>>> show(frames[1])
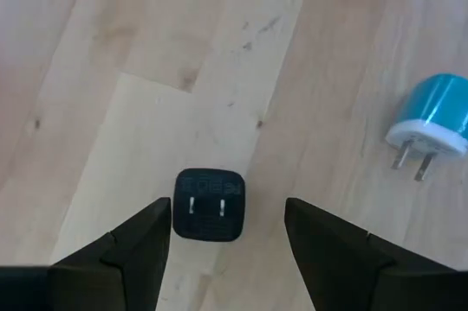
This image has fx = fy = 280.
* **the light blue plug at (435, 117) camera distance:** 5.2 inches
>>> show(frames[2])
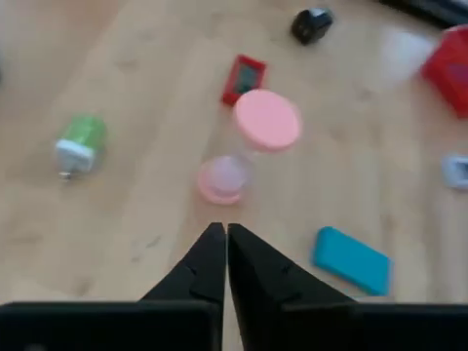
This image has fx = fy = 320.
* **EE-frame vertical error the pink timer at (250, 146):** Up by 0.3 inches
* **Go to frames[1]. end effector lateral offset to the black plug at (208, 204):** Left by 0.3 inches
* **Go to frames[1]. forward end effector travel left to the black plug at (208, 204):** 0.3 inches
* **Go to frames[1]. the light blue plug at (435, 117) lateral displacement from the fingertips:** Right by 4.0 inches
